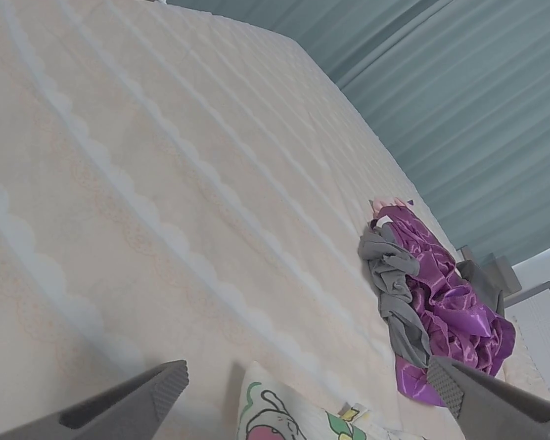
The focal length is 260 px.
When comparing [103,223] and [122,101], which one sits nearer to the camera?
[103,223]

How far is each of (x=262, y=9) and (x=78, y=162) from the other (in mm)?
1594

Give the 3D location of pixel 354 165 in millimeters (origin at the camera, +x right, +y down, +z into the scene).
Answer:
(176, -124, 556)

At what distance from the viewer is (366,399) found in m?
0.201

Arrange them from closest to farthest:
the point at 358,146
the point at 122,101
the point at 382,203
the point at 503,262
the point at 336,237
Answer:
the point at 122,101
the point at 336,237
the point at 382,203
the point at 358,146
the point at 503,262

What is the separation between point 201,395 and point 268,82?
1.670 feet

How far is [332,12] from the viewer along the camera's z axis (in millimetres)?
1124

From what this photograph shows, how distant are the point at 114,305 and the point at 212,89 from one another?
0.954 ft

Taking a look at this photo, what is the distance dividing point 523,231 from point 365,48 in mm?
1559

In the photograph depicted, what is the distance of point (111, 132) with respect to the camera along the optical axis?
18.1 cm

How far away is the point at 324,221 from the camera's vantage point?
0.327 metres

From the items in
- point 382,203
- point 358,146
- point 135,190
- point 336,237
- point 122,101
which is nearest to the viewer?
point 135,190

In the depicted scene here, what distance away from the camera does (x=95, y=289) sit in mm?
121

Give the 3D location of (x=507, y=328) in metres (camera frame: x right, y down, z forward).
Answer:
(0.363, 0.168, 0.283)

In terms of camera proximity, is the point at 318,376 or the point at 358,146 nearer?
the point at 318,376

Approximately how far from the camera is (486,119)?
3.487 ft

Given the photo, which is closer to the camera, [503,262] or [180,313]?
[180,313]

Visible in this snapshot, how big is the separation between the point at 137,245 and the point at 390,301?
0.289 meters

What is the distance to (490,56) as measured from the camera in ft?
2.938

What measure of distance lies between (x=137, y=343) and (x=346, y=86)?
146.5 centimetres

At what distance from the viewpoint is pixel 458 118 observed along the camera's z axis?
113.2cm

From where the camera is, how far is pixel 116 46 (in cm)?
23.5

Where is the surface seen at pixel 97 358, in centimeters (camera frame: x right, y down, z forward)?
(-8.9, 6.5, 10.3)
